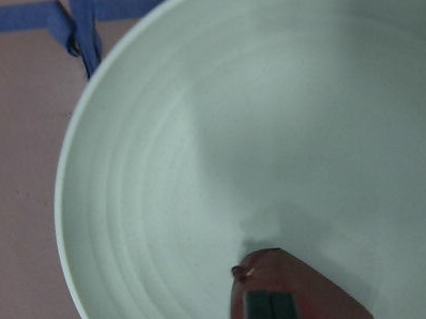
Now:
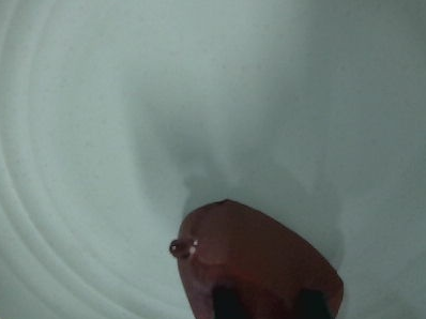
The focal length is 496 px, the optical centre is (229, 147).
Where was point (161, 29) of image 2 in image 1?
[249, 128]
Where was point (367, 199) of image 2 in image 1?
[404, 266]
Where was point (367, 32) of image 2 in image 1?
[404, 136]
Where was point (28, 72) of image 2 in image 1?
[148, 155]
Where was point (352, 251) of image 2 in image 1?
[391, 309]
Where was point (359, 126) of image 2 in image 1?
[397, 207]
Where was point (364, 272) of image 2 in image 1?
out of view
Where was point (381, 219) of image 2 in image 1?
[415, 283]
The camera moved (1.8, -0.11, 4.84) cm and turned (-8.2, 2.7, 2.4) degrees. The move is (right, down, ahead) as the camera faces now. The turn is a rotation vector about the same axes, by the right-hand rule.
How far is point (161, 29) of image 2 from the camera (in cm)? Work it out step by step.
Same point in image 1: (249, 128)
Lens distortion: small
With the camera's turn undone = (249, 128) rotated by (8.2, -2.7, -2.4) degrees = (223, 56)
Disparity in x = 223 - 161 = 62 px
Pixels from centre = 223 - 229 = -6 px
Depth = (focal length * move right - pixels from centre * move ahead) / disparity = (496 * 1.8 - (-6) * 4.84) / 62 = (892.8 - (-29.04)) / 62 = 921.84 / 62 = 14.9 cm
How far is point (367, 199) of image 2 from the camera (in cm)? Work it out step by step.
Same point in image 1: (404, 266)
Lens distortion: small
With the camera's turn undone = (404, 266) rotated by (8.2, -2.7, -2.4) degrees = (378, 185)
Disparity in y = 185 - 199 = -14 px
Pixels from centre = 185 - 147 = 38 px
Depth = (focal length * move down - pixels from centre * move ahead) / disparity = (496 * (-0.11) - 38 * 4.84) / (-14) = (-54.56 - 183.92) / (-14) = -238.48 / (-14) = 17.0 cm
